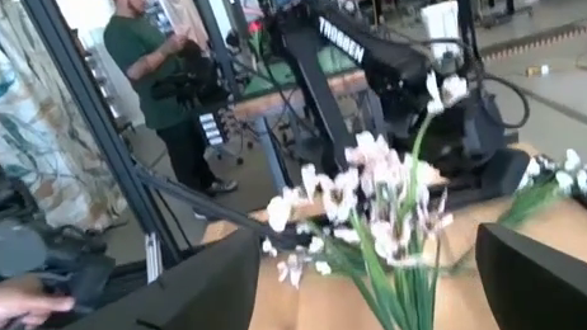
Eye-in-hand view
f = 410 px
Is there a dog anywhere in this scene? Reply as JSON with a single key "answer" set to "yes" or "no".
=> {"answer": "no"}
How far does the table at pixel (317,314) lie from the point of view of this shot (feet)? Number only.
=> 2.0
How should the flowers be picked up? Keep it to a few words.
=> Gently, by the green stems
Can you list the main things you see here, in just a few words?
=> Flowers, black robot arm, gripper fingers, table, standing person, patterned curtain
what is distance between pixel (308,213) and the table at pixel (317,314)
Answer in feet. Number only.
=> 0.9
